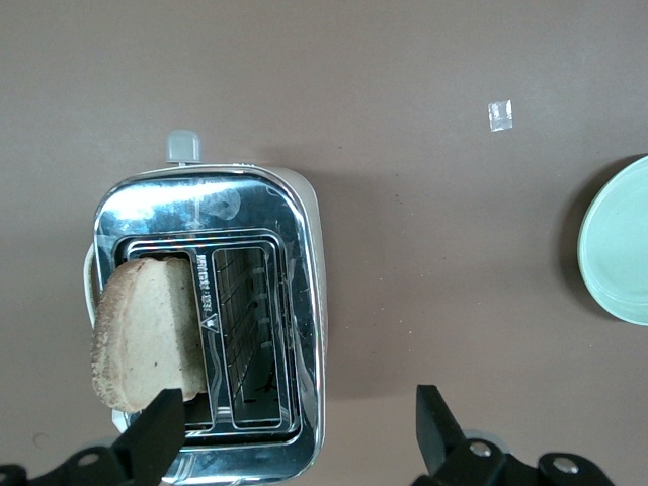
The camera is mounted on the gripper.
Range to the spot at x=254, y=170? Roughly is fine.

26 cm

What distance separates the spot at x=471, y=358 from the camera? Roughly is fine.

48 cm

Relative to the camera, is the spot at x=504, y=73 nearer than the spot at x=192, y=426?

No

